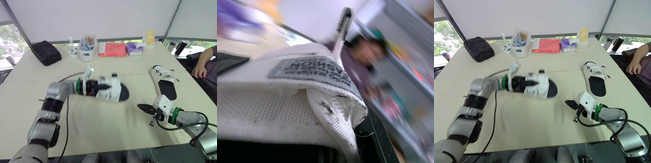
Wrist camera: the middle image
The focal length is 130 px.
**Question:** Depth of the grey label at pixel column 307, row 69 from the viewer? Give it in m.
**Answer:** 0.060

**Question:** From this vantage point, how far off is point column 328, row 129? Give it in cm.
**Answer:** 5.3

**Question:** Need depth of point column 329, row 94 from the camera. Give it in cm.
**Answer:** 5.5

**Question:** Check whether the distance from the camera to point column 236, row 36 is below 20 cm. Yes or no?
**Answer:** no

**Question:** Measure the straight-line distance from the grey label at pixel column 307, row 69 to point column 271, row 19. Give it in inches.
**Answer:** 17.5

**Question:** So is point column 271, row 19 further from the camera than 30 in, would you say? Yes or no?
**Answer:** no

